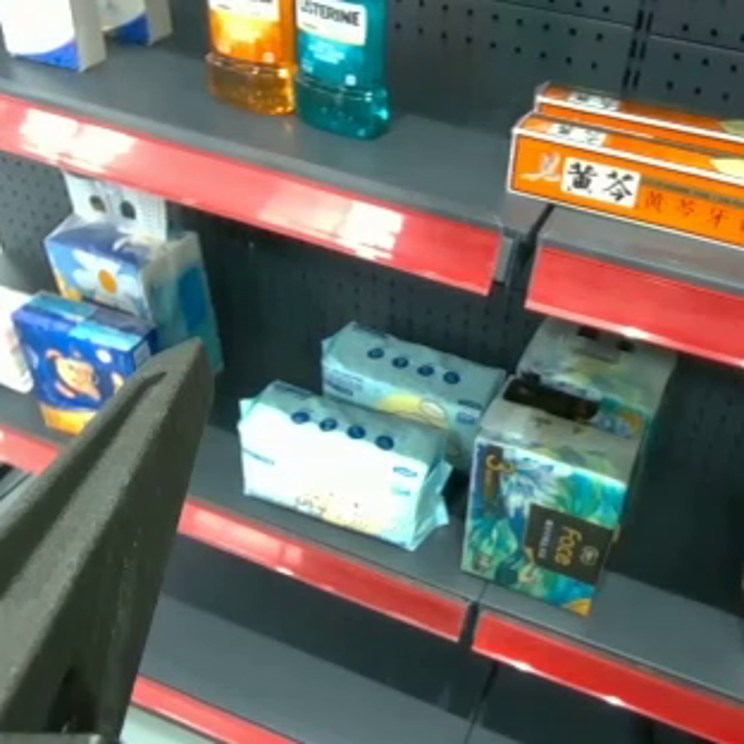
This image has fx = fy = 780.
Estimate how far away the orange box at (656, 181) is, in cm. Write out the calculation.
True span ≈ 5.1 cm
Edges: (646, 225), (665, 144)
Span in the image = sqrt((665 - 646)^2 + (225 - 144)^2) = 83 px
Distance from the camera = focal length * true span / span in the image = 780 * 5.1 / 83 = 47.9 cm
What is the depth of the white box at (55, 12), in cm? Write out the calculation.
True span ≈ 7.6 cm
Edges: (1, 22), (97, 5)
Span in the image = sqrt((97 - 1)^2 + (22 - 5)^2) = 97 px
Distance from the camera = focal length * true span / span in the image = 780 * 7.6 / 97 = 61.1 cm
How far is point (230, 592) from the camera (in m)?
1.103
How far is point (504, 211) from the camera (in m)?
0.504
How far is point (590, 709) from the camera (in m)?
1.037
